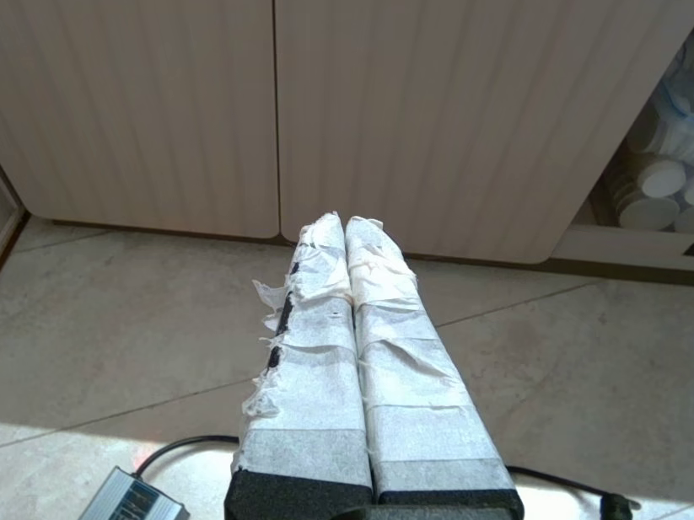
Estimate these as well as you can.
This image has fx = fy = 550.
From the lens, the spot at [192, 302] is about 866 mm away.
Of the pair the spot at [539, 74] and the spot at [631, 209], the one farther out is the spot at [631, 209].
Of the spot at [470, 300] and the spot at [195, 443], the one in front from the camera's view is the spot at [195, 443].
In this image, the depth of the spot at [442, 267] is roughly 951 mm.
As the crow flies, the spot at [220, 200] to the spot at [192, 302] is 174 mm.
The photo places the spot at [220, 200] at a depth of 825 mm.
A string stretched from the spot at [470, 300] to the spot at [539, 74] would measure 393 mm.
